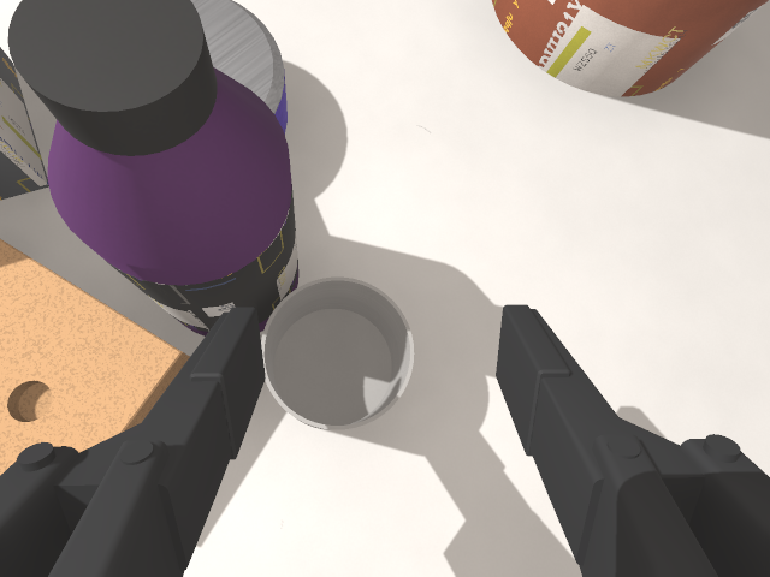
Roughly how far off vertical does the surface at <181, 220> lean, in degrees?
About 30 deg.
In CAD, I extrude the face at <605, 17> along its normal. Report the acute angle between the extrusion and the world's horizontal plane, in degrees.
About 3 deg.
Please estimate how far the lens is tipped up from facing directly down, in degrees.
About 18 deg.
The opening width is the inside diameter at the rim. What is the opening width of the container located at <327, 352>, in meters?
About 0.047 meters.
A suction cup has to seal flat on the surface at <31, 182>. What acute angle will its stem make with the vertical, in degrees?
About 90 deg.
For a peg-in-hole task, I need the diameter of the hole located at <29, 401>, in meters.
About 0.012 meters.
